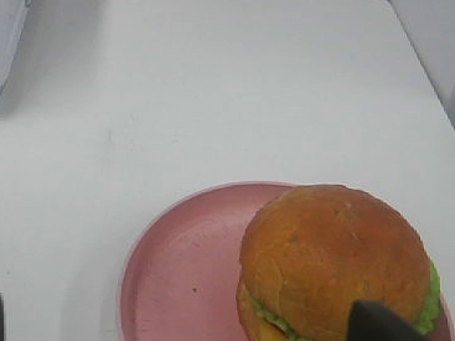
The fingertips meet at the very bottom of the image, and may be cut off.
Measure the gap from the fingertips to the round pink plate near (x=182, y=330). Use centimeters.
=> Close to 27.3 cm.
